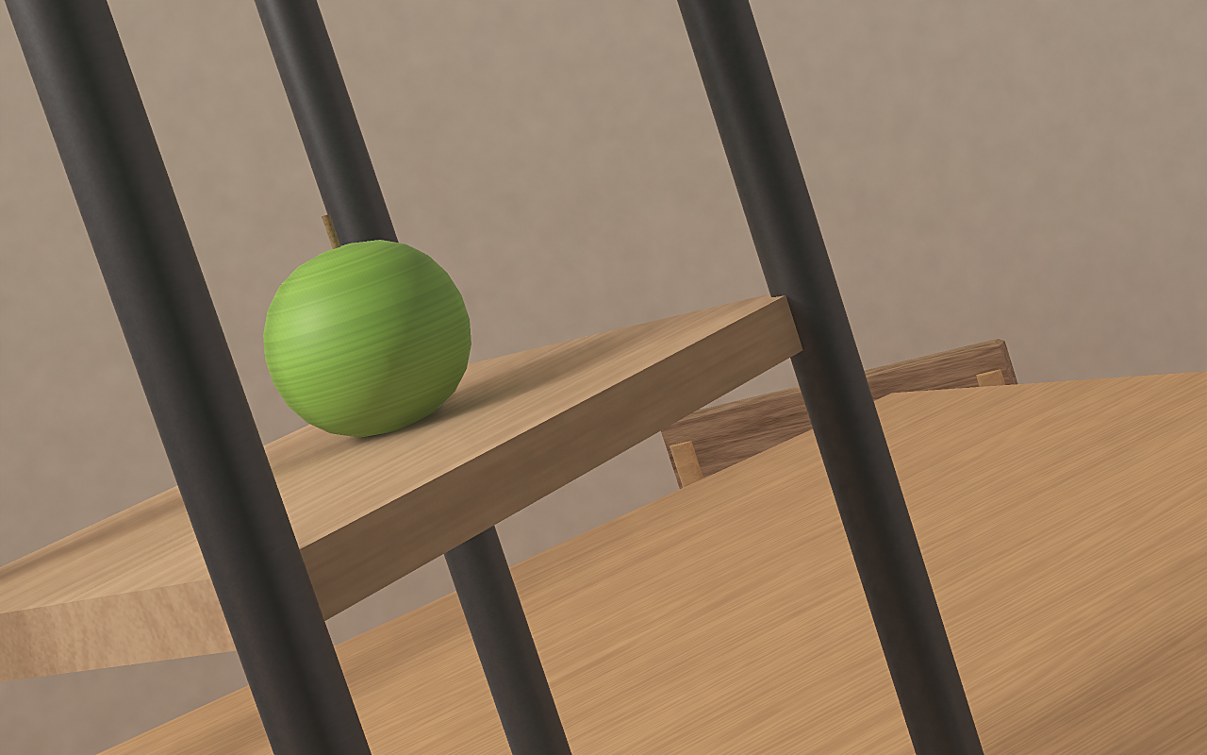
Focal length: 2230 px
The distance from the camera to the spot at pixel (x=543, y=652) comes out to 1.33 m.
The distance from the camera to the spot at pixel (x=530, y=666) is 0.80 m.
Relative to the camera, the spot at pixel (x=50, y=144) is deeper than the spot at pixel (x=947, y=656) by 3.04 m.
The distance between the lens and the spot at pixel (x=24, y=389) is 3.73 m.
